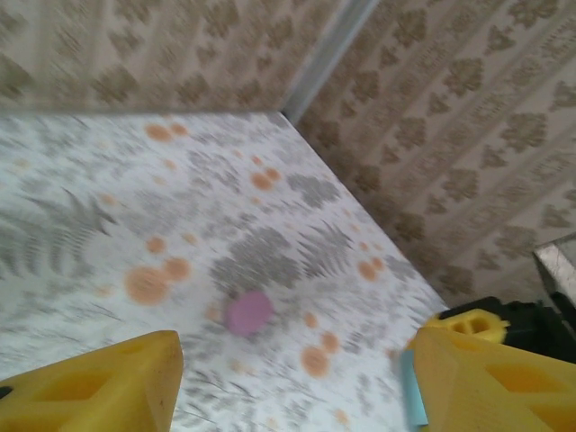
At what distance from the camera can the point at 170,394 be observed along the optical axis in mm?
87

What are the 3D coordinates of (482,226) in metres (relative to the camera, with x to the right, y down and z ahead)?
(0.361, 0.018, 0.657)

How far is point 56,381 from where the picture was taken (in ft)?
0.22

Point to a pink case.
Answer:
[249, 312]

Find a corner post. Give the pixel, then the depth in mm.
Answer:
(319, 64), 778 mm

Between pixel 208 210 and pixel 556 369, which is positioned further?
pixel 208 210

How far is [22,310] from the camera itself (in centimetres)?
30.6

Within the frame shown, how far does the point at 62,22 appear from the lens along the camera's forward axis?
41.9cm

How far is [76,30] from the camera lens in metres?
0.43

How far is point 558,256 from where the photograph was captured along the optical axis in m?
0.16

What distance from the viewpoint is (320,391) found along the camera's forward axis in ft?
1.35

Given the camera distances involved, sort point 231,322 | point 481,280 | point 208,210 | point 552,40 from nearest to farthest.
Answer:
point 231,322
point 208,210
point 552,40
point 481,280

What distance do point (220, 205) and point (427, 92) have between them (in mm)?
452

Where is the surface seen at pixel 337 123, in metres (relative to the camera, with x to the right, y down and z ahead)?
(0.106, -0.214, 0.808)

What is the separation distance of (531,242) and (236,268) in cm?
51.8

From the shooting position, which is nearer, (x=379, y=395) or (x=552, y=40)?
(x=379, y=395)

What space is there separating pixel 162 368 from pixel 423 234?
0.72m

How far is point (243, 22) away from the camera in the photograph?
587mm

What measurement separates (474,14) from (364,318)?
0.54 metres
